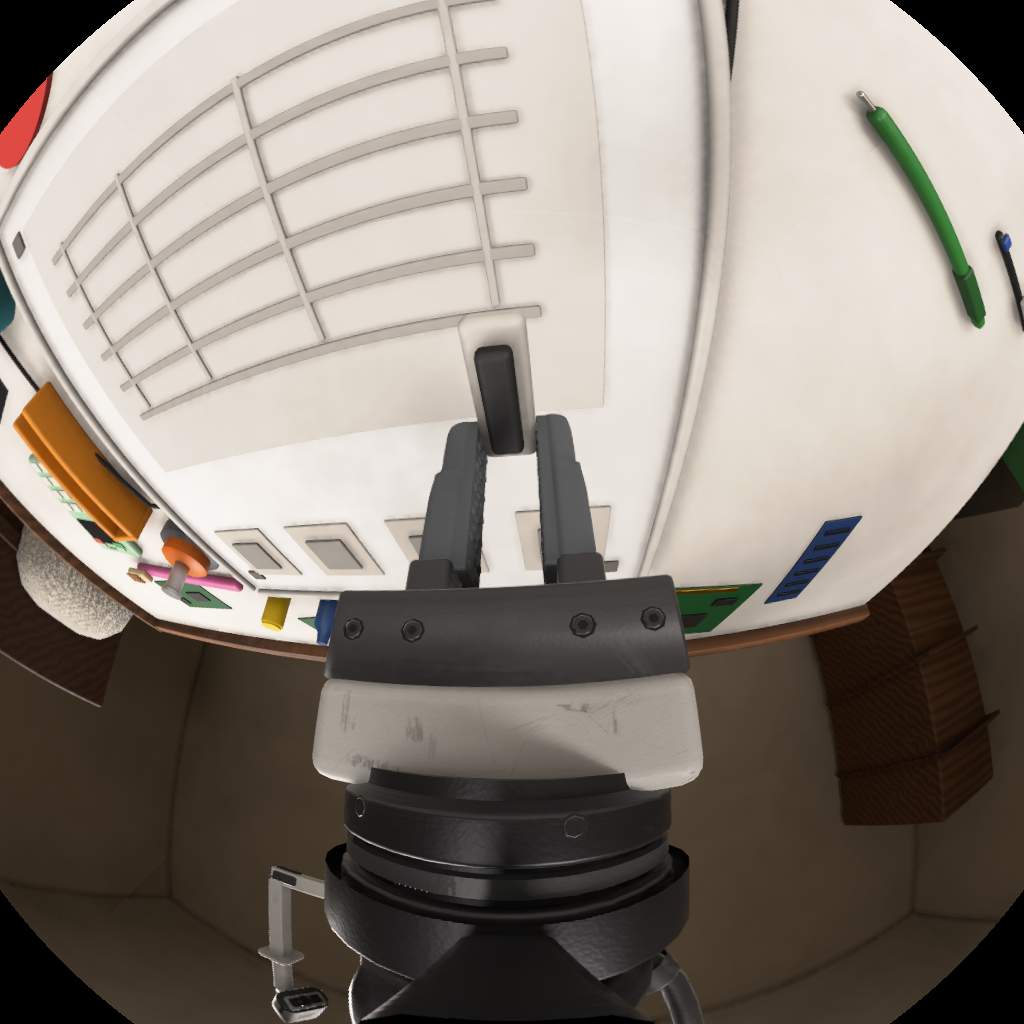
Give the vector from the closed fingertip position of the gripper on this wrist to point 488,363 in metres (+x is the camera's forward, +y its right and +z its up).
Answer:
(-0.036, -0.005, 0.012)

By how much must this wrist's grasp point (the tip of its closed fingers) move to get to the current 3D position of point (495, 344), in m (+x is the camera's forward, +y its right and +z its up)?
(-0.034, -0.004, 0.018)

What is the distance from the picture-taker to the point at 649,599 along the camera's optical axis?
0.067 m

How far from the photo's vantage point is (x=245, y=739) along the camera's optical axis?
5.258ft

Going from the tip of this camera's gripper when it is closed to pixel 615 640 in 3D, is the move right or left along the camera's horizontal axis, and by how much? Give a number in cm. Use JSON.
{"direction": "right", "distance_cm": 1.9}

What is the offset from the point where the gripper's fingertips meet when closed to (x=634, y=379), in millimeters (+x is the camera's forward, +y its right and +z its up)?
(60, 66, 45)

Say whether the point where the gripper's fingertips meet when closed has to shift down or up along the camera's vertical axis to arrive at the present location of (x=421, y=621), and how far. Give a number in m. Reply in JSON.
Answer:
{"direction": "down", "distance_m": 0.046}

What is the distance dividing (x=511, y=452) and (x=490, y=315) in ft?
0.138

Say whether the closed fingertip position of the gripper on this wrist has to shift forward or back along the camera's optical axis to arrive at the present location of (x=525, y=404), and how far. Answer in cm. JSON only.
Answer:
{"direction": "back", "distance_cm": 1.9}

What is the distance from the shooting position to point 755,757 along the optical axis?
4.295ft

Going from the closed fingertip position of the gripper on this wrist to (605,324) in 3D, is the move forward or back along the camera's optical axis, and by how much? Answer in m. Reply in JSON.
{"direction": "forward", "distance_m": 0.035}

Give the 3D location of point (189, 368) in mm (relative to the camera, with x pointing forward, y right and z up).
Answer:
(168, -201, 90)

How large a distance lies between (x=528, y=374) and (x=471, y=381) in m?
0.016

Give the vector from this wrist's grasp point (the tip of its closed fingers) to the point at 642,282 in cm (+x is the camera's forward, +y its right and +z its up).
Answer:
(1.8, 6.0, 7.9)

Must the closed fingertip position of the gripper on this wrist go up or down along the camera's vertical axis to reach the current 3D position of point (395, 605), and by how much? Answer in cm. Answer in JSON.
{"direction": "down", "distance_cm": 4.4}

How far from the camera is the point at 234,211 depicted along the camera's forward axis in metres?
0.103

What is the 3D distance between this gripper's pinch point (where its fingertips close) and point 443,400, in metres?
0.088

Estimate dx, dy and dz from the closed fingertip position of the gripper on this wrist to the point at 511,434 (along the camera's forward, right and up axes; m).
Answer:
(-0.018, 0.000, -0.003)

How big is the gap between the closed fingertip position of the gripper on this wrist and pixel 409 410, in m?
0.101

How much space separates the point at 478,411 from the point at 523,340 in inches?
1.06
